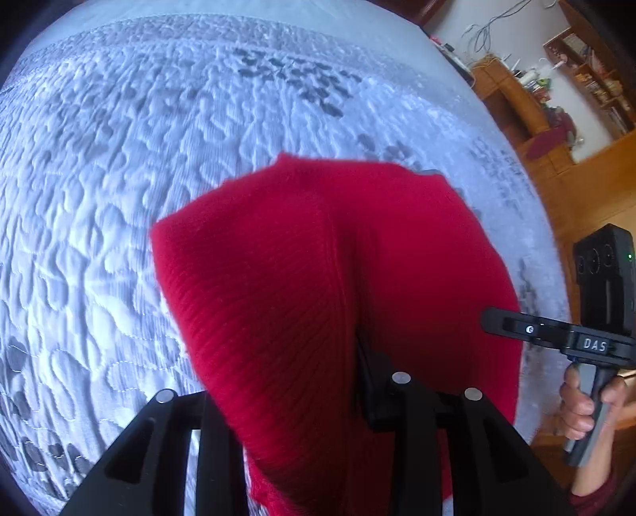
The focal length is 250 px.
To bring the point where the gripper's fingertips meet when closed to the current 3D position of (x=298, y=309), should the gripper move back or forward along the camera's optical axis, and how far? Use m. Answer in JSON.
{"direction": "back", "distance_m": 0.029}

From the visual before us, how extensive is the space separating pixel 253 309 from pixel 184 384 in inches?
2.66

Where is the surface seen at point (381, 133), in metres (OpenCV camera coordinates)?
(0.078, -0.165, 0.255)

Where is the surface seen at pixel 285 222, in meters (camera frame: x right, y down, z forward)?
(-0.017, -0.026, 0.130)

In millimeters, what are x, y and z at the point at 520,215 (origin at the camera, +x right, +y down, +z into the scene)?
(401, -108, 346)

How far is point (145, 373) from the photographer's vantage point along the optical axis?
99 mm

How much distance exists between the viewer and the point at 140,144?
14.1cm

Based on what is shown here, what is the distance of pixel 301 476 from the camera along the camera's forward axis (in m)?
0.064

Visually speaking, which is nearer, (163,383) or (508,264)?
(163,383)

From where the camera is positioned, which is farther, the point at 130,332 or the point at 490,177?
the point at 490,177

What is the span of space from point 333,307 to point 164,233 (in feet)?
0.306

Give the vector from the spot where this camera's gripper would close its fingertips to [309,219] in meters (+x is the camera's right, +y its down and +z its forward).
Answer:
(-0.004, -0.064, 0.006)

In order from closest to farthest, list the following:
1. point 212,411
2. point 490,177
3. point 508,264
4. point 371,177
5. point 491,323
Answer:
point 212,411, point 491,323, point 371,177, point 508,264, point 490,177

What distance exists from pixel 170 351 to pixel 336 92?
0.329 m

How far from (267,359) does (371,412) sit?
4.1 centimetres

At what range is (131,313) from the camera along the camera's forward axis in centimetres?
10.7

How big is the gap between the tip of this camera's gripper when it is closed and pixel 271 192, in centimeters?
8.7

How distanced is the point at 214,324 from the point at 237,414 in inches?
1.33

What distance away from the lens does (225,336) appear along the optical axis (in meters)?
0.081

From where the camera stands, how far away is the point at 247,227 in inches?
4.77

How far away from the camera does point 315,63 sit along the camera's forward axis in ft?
0.876

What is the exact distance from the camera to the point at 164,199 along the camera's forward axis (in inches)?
5.43

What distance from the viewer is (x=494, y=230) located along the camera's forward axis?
272 mm

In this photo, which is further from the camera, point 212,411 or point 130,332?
point 130,332

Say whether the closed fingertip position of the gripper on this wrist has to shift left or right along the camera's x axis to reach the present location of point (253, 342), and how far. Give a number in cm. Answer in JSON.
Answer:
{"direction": "left", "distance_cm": 2.3}

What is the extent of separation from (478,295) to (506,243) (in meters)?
0.223

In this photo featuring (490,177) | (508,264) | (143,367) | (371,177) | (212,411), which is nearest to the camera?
(212,411)
